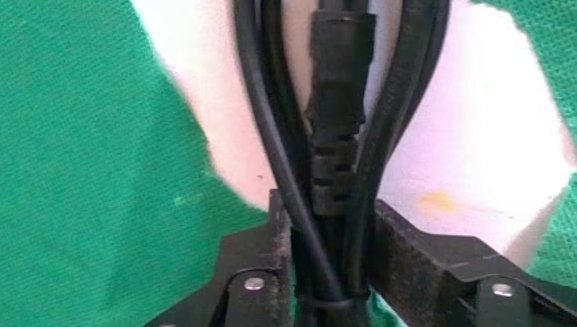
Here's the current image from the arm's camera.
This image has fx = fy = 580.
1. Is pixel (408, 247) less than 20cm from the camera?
yes
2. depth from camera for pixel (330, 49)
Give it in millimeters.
approximately 139mm
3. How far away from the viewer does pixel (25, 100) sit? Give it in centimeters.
approximately 18.6cm
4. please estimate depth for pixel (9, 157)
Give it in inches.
approximately 7.6in
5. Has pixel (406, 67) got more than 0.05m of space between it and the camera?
yes
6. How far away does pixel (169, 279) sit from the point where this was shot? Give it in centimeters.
approximately 18.7cm
